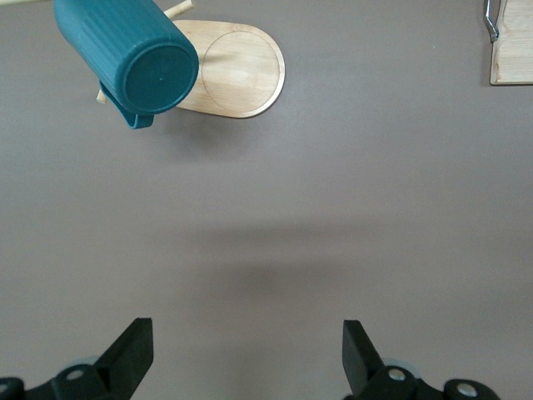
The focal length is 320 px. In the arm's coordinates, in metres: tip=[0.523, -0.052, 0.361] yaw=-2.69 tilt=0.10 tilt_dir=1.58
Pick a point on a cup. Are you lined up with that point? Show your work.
Cup: pixel (136, 54)
Spot straight below the gripper: (272, 200)
Gap right in the picture ≈ -0.086 m
Gap up in the picture ≈ 0.157 m
Picture right, in the arm's axes = (cos(yaw), sin(yaw)) = (cos(-2.69), sin(-2.69)) = (-0.900, -0.436)
Picture up, in the arm's axes = (-sin(yaw), cos(yaw)) = (0.436, -0.900)
Move = gap right · picture right + gap up · picture up = -0.086 · (-0.900, -0.436) + 0.157 · (0.436, -0.900) = (0.146, -0.104) m
New position = tip + move = (0.523, -0.052) + (0.146, -0.104) = (0.669, -0.156) m
Length of the move = √(0.146² + (-0.104)²) = 0.179 m
Lined up (within 0.02 m)? 0.179 ≥ 0.02, so no
